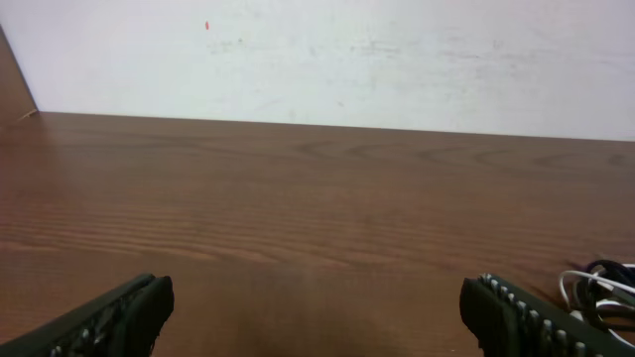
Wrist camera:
Depth estimate for the spot at x=527, y=206, please.
Answer:
42.0 cm
Depth estimate for the spot at x=503, y=65, please.
Answer:
55.3 cm
Depth estimate for the spot at x=527, y=190, please.
Answer:
45.3 cm
Depth estimate for the spot at x=287, y=34, please.
Answer:
53.6 cm
Depth estimate for the spot at x=553, y=267, please.
Answer:
33.0 cm
